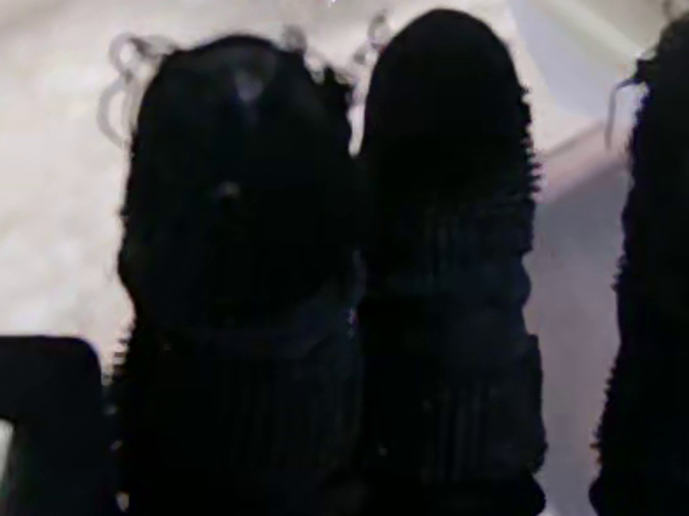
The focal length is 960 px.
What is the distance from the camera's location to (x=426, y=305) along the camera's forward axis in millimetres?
102

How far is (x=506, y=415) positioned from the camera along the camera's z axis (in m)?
0.105

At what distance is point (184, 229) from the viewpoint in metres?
0.081

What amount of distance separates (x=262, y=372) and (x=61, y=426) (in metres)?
0.018

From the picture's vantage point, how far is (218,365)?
86mm

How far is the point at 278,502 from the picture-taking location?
0.291 ft

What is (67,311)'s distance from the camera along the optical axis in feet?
1.129

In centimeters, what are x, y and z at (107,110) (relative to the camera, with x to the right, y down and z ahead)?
(-5.9, -3.7, 24.0)

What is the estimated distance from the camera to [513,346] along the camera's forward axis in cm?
10.6

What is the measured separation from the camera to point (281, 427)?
0.088 m

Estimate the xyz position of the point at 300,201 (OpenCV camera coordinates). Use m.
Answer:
(-0.004, -0.005, 0.083)

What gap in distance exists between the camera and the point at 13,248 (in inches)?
10.82

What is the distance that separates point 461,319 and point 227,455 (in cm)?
3.0

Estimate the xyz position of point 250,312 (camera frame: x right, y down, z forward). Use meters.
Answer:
(-0.008, 0.005, 0.083)
